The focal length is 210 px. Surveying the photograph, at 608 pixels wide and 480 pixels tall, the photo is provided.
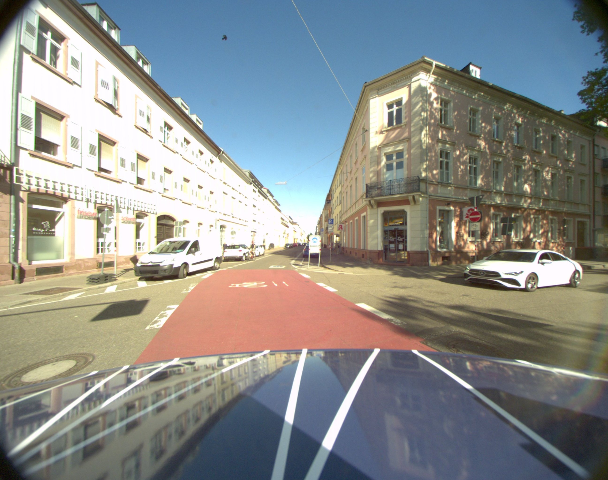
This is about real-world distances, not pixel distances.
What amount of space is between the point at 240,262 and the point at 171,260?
10022 mm

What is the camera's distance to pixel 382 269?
503 inches

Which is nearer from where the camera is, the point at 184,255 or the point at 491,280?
the point at 491,280

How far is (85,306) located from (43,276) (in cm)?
544

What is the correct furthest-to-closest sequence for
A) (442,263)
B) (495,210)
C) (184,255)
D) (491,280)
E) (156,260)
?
(495,210), (442,263), (184,255), (156,260), (491,280)

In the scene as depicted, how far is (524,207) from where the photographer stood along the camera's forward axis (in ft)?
53.1

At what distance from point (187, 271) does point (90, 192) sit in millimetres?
6384

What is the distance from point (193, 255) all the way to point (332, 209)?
37644 mm

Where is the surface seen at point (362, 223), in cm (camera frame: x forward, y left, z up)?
(1703, -461, 147)

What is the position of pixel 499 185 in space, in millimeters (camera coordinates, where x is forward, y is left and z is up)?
(15565, -14167, 4142)

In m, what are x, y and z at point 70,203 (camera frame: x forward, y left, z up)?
(9.61, 10.57, 1.74)

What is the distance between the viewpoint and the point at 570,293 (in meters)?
7.48

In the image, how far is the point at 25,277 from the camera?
8109 mm

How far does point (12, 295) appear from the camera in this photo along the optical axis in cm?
687

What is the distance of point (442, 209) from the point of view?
13269 millimetres

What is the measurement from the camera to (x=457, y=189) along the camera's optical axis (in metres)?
13.8

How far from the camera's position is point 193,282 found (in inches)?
364

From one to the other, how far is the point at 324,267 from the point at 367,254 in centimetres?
311

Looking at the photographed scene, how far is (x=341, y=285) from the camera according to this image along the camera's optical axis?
8.60m

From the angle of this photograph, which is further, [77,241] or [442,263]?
[442,263]

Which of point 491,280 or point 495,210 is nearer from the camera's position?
point 491,280

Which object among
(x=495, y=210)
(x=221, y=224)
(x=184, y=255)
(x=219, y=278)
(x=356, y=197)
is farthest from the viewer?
(x=221, y=224)

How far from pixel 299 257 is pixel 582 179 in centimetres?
2771
